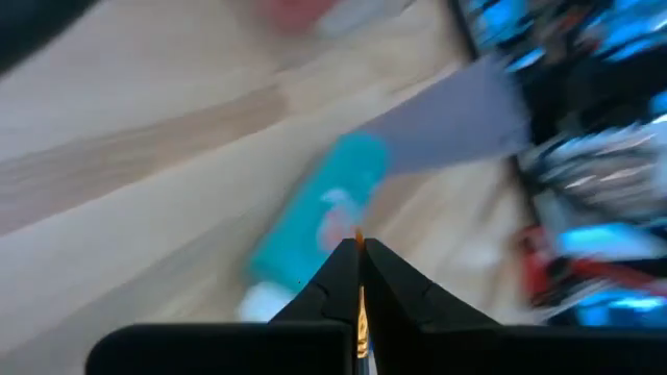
[request] From this vantage point, how far off is the spot at (23, 80)?
[reply] 6.2 in
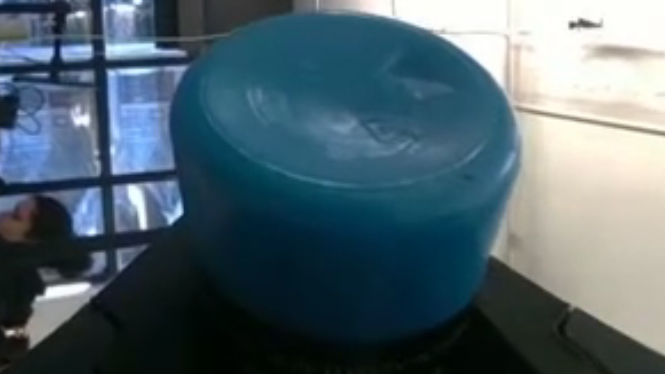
[request] From this vantage point, how far off is the spot at (643, 276)?
[reply] 105.0 in
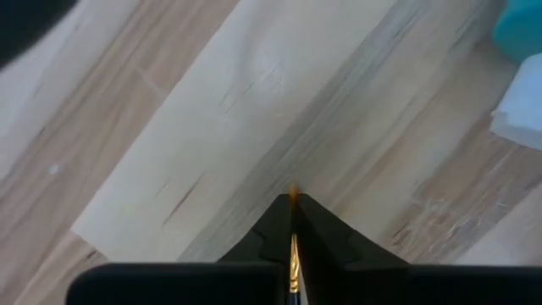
[request] From this vantage point, how far off is the spot at (213, 26)?
[reply] 3.0 in
